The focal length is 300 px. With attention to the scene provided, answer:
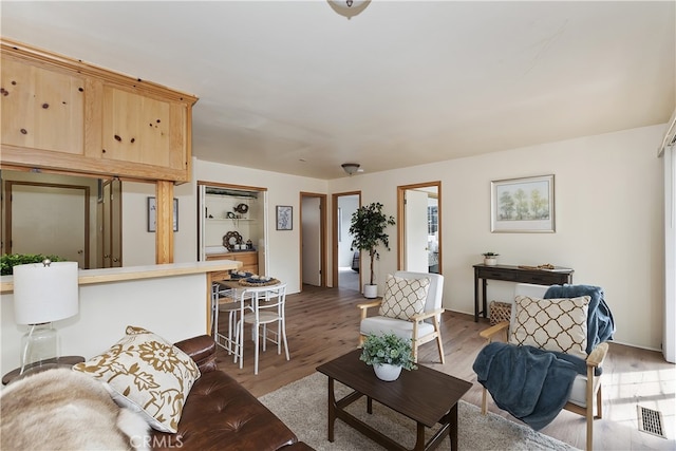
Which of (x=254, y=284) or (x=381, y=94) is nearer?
(x=381, y=94)

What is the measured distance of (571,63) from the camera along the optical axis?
6.67 feet

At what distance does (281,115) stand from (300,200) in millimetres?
3456

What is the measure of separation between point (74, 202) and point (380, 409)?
18.1 ft

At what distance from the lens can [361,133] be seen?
3473 millimetres

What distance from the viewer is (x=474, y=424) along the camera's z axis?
6.70ft

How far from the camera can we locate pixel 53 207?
15.1 ft

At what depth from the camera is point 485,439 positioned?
6.20 feet

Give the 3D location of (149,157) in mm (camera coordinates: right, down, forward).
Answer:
(-1414, -507, 2252)

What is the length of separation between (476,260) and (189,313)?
3998 millimetres

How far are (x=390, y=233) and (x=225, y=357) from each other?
3584mm

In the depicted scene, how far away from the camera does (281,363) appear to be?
298 centimetres

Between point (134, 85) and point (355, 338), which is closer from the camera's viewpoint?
point (134, 85)

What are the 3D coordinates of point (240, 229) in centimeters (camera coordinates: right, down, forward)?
(-212, 9, 650)

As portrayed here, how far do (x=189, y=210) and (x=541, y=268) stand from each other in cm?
489

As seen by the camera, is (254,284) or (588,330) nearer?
(588,330)

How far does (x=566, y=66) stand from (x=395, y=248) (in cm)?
397

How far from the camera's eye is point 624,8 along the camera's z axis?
1.52m

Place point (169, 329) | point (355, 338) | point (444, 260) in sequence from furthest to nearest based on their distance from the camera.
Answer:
point (444, 260) > point (355, 338) > point (169, 329)

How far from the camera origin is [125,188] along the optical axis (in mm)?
3877

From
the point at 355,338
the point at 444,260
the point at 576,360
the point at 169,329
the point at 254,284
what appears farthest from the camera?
the point at 444,260

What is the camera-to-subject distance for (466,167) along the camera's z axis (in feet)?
15.4

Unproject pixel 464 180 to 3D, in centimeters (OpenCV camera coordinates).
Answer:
(199, -72, 473)
